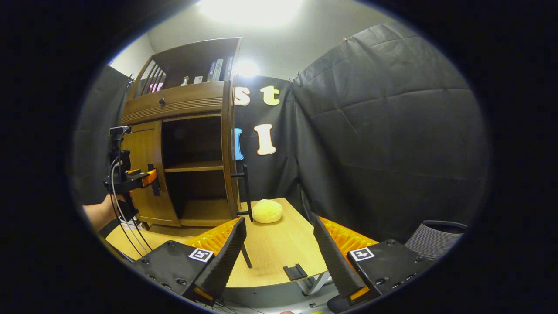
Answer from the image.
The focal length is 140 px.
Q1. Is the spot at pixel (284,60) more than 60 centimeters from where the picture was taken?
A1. yes

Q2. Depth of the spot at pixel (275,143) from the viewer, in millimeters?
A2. 1295 millimeters

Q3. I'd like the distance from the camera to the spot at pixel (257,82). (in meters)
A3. 1.229 meters

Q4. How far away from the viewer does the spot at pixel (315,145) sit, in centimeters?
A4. 101.9 centimeters

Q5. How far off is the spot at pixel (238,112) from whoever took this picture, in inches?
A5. 46.6 inches

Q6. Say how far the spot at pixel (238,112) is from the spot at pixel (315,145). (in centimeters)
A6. 76.8 centimeters

